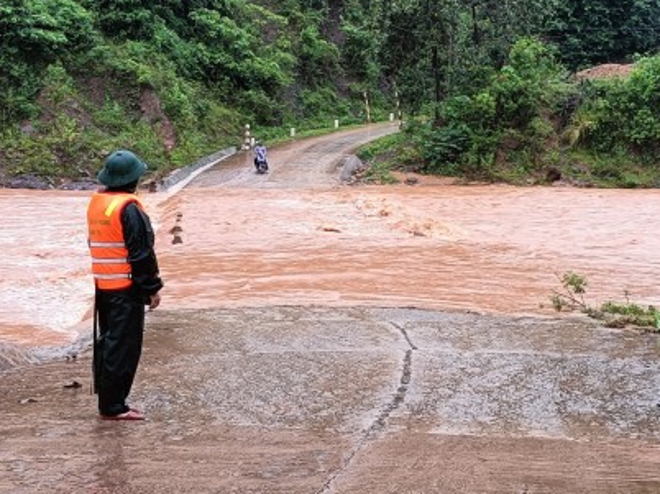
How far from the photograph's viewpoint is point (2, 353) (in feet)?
27.7

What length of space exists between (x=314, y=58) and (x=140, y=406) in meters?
39.6

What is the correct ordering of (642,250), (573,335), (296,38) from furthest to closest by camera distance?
(296,38), (642,250), (573,335)

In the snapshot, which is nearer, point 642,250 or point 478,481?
point 478,481

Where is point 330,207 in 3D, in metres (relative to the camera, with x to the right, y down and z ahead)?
(0.07, -1.03, 24.49)

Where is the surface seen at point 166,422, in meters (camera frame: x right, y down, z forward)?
(-0.97, 1.05, 5.96)

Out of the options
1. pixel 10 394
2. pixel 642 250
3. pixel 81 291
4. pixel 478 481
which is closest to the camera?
pixel 478 481

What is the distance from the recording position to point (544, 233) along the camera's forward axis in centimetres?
1995

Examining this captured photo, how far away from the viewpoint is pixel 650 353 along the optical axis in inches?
330

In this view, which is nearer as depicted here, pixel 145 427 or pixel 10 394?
pixel 145 427

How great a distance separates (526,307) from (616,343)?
103 inches

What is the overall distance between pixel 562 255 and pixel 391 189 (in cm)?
1404

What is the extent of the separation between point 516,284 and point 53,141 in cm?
2148

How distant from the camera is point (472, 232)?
20.5 m

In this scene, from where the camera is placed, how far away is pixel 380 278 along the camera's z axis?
13.8m

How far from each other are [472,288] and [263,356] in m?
5.61

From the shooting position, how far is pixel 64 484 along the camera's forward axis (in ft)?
14.5

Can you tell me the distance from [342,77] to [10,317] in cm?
3704

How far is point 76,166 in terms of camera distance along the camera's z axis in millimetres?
30854

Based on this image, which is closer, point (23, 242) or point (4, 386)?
point (4, 386)

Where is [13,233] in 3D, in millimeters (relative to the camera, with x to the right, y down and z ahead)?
(-6135, -291, 19425)

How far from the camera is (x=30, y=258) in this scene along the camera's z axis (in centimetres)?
1608

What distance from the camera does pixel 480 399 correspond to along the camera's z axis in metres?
6.70
